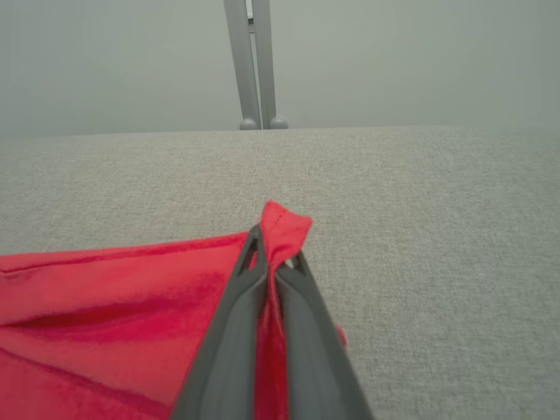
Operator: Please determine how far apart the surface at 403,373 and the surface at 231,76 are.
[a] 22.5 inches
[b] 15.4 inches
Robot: a
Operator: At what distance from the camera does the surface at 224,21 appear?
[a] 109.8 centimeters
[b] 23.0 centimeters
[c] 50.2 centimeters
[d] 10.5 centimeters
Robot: c
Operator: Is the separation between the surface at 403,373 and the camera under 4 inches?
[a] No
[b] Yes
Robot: a
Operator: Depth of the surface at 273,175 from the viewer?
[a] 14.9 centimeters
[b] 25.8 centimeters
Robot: b
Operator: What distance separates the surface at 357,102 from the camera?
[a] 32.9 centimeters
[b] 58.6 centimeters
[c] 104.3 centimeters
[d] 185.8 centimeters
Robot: b
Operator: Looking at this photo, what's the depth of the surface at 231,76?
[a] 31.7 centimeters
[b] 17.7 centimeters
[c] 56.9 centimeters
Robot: c
